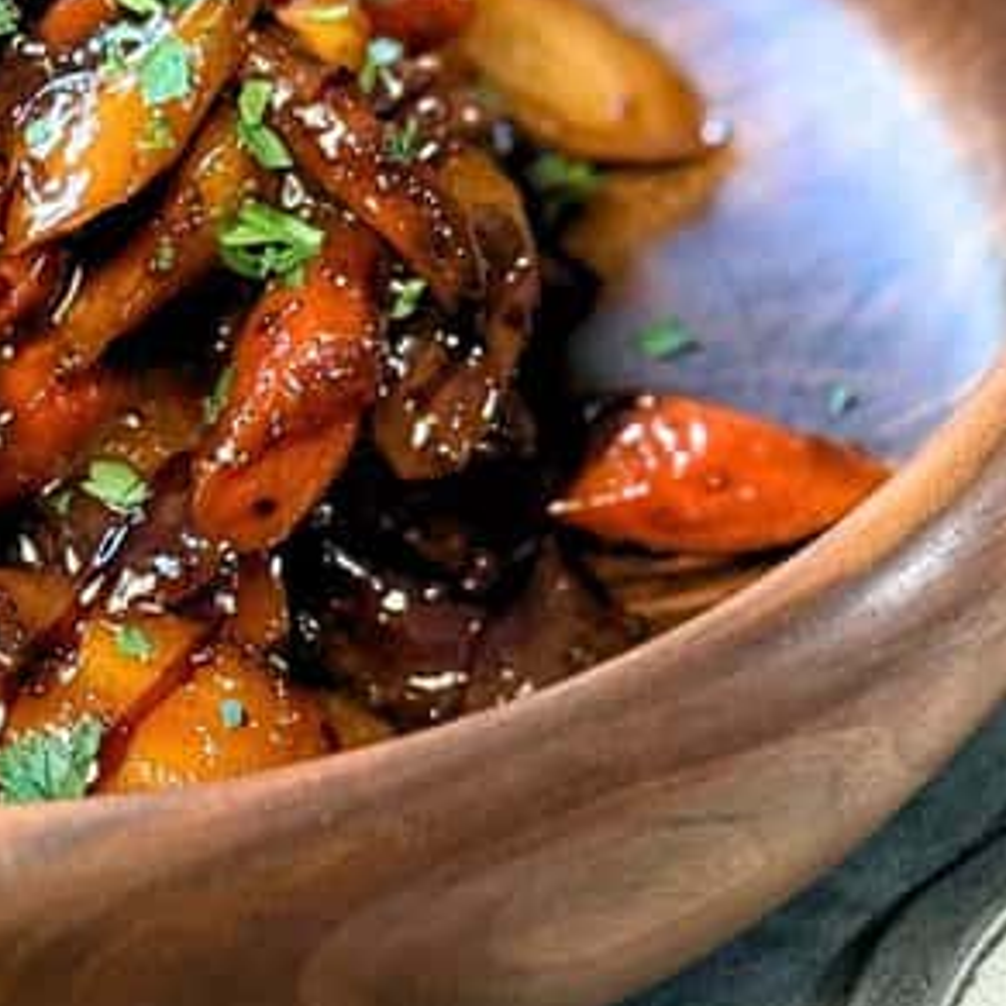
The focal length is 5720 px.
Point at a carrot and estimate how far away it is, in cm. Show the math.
Pixel: (711, 480)
Edges: (559, 490), (883, 484)
Apparent size = √((883 − 559)² + (490 − 484)²) = 324 px
Real size ≈ 3.7 cm
Distance = focal length × real size ÷ apparent size = 5720 × 3.7 ÷ 324 = 65.3 cm
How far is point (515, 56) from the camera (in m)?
0.73
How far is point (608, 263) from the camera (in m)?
0.73
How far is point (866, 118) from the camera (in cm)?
73.1
